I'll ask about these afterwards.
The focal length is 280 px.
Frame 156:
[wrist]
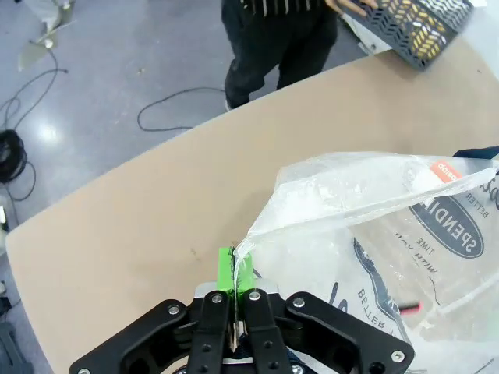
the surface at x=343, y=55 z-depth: 166 centimeters
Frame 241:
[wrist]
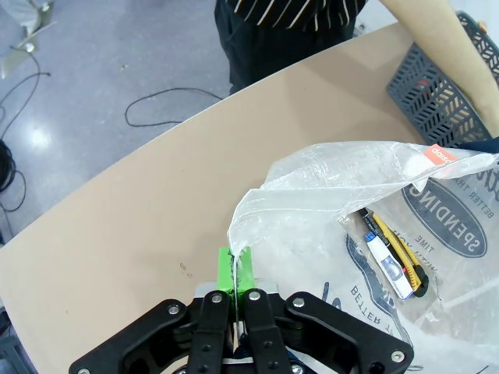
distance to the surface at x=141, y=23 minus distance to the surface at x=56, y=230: 114 centimeters
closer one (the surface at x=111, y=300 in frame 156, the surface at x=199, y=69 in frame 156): the surface at x=111, y=300 in frame 156
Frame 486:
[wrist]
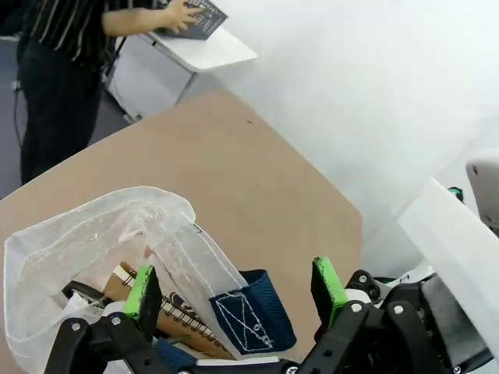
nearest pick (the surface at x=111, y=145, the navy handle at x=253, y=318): the navy handle at x=253, y=318
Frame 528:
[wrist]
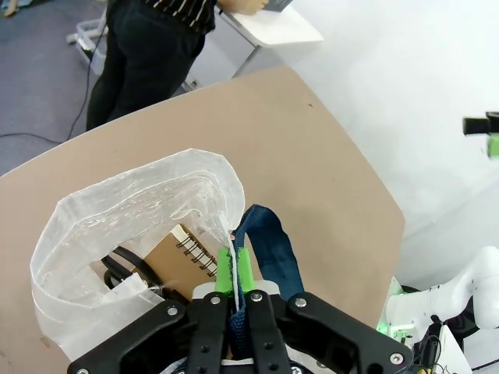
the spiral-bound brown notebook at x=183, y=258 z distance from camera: 17 centimeters
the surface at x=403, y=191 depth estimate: 137 centimeters
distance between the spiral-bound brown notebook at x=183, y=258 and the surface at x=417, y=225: 158 centimeters
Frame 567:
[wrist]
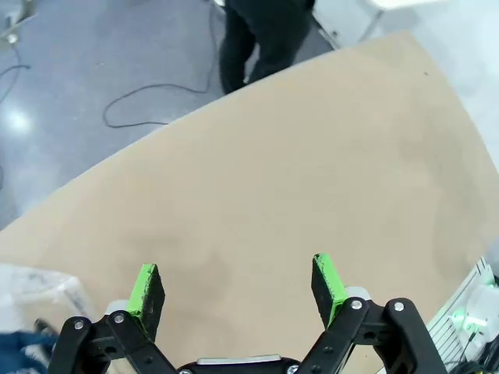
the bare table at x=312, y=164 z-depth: 48 centimeters
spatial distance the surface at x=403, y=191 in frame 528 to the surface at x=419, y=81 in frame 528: 59 centimeters
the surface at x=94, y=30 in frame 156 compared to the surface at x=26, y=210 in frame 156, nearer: the surface at x=26, y=210 in frame 156
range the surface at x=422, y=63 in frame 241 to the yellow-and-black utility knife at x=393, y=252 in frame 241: 22 centimeters
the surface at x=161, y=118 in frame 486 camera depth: 55 centimeters
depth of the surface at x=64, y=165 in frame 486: 36 centimeters
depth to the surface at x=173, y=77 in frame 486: 153 centimeters
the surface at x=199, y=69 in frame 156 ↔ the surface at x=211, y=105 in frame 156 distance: 28 centimeters
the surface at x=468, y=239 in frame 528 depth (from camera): 125 centimeters
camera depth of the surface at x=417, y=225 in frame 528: 141 centimeters
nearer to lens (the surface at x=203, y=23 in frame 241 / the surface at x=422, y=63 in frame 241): the surface at x=422, y=63 in frame 241
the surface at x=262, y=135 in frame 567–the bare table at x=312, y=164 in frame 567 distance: 10 centimeters
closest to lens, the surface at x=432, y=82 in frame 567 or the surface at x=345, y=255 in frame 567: the surface at x=345, y=255 in frame 567
